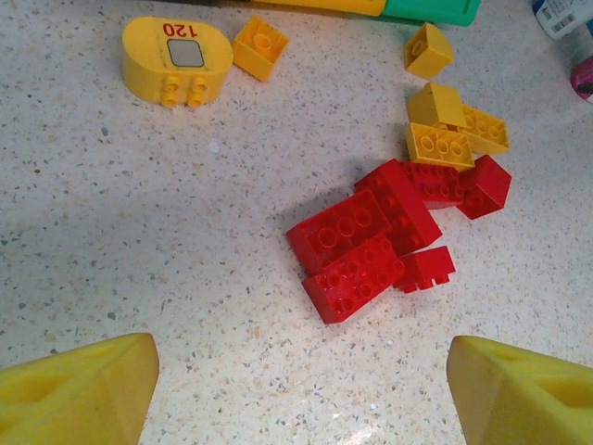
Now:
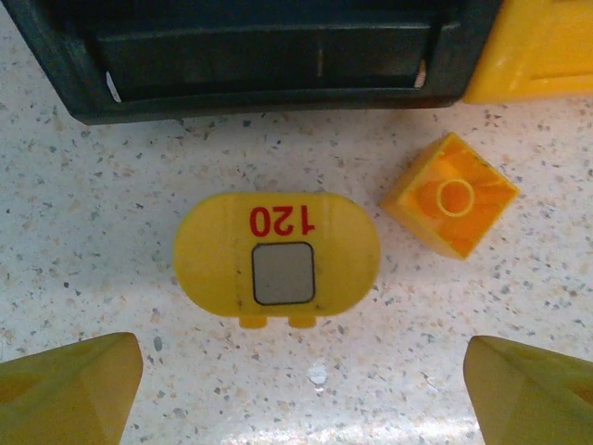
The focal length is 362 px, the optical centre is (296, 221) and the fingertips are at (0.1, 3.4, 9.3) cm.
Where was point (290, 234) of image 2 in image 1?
[185, 36]
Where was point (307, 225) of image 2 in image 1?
[193, 33]
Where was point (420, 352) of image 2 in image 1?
[268, 134]
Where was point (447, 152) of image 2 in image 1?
[253, 22]
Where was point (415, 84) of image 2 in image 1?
out of view
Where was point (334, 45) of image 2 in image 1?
out of view
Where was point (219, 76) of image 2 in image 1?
out of view
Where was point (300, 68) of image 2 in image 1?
out of view
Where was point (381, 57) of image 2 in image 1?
out of view
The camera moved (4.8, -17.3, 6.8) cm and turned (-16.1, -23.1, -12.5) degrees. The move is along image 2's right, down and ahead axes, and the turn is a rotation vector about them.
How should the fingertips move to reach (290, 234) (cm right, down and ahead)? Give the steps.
In image 1: (185, 36)
Lens distortion: small
With the camera's turn undone = (185, 36) rotated by (16.1, 23.1, 12.5) degrees = (390, -121)
Shift in y = -121 - 234 = -355 px
Pixels from centre = -121 - 221 = -342 px
Depth = (focal length × move down - pixels from centre × move ahead) / shift = (362 × (-17.3) - (-342) × 6.8) / (-355) = (-6262.6 - (-2325.6)) / (-355) = -3937 / (-355) = 11.1 cm
Right of the camera = (x - centre x) × depth / focal length = (290 - 296) × 11.1 / 362 = -0.2 cm
Down from the camera = (y - centre y) × depth / focal length = (234 - 221) × 11.1 / 362 = 0.4 cm
From the fingertips = (right, down, depth) - fingertips = (-0.2, 0.4, 11.1) - (0.1, 3.4, 9.3) = (-0.3, -3.0, 1.8) cm
If I closed now, would that point be between the fingertips? no
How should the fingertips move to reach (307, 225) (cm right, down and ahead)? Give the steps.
In image 1: (193, 33)
Lens distortion: small
With the camera's turn undone = (193, 33) rotated by (16.1, 23.1, 12.5) degrees = (401, -126)
Shift in y = -126 - 225 = -351 px
Pixels from centre = -126 - 221 = -347 px
Depth = (focal length × move down - pixels from centre × move ahead) / shift = (362 × (-17.3) - (-347) × 6.8) / (-351) = (-6262.6 - (-2359.6)) / (-351) = -3903 / (-351) = 11.1 cm
Right of the camera = (x - centre x) × depth / focal length = (307 - 296) × 11.1 / 362 = 0.3 cm
Down from the camera = (y - centre y) × depth / focal length = (225 - 221) × 11.1 / 362 = 0.1 cm
From the fingertips = (right, down, depth) - fingertips = (0.3, 0.1, 11.1) - (0.1, 3.4, 9.3) = (0.2, -3.3, 1.8) cm
If I closed now, would that point be between the fingertips? no
